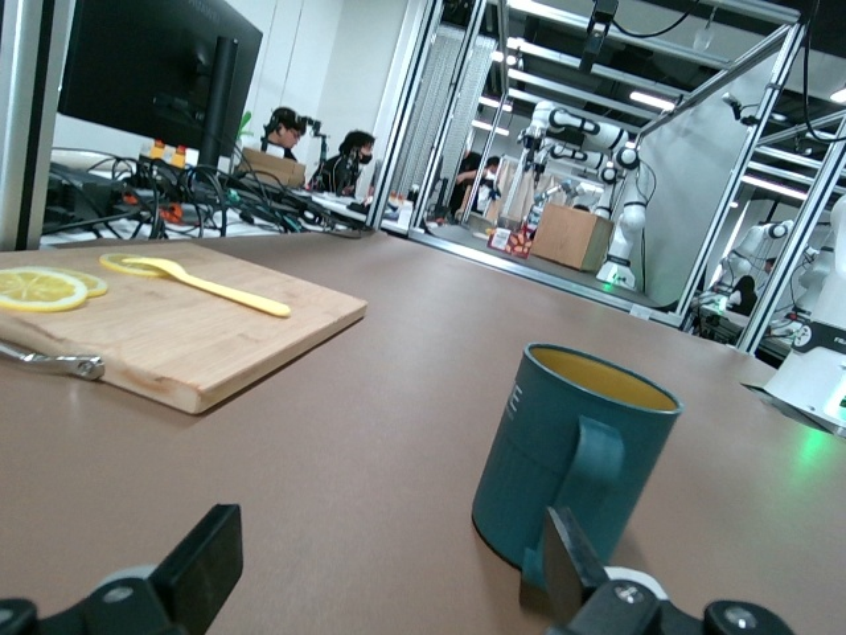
Were the cup exchanged with an item placed at the very middle of the picture, in which direction, left or right, would the item be carried?
=> Right.
From the camera's view, which side of the gripper is the cup not on, right or left?
=> Left.
If the handle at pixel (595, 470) is the target, is a rightward correction in the camera view the wrong move?
=> No.
Suppose the left side of the image were blacked out. Would the handle be hidden?
=> No.
